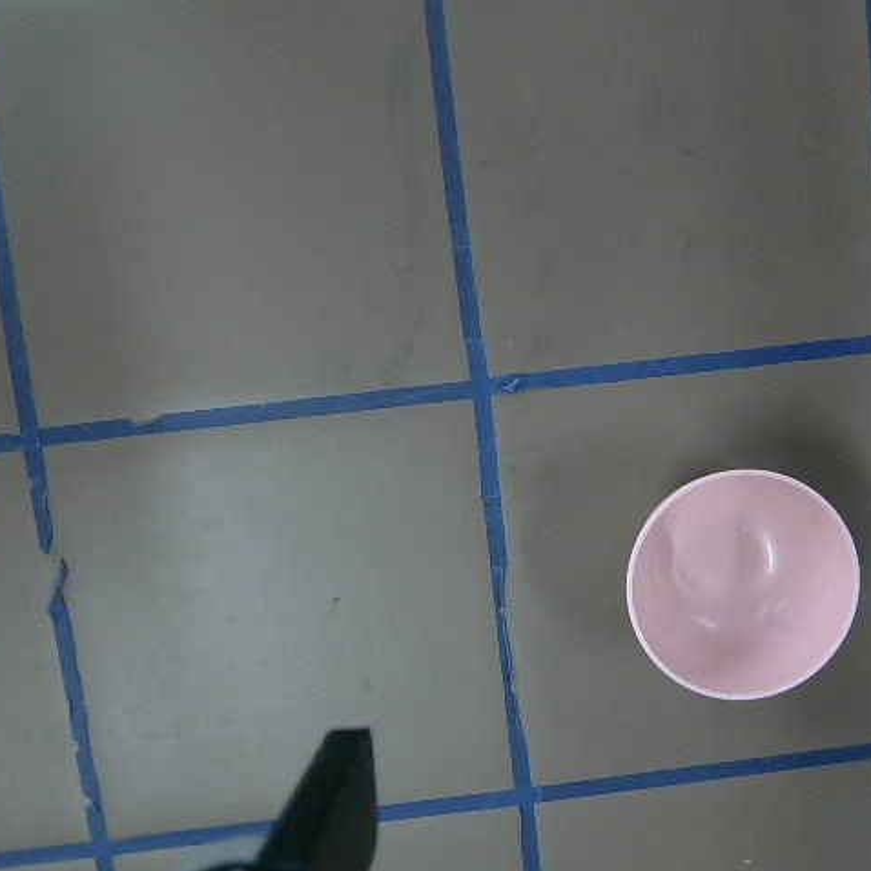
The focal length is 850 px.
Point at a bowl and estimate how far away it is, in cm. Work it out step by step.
Location: (744, 565)
Edge pixels: (743, 471), (743, 698)
Apparent size = 698 - 471 = 227 px
Real size ≈ 11.7 cm
Depth = focal length * real size / apparent size = 850 * 11.7 / 227 = 43.8 cm
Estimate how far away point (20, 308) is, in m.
0.45
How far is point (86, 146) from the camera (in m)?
0.44
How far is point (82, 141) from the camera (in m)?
0.44
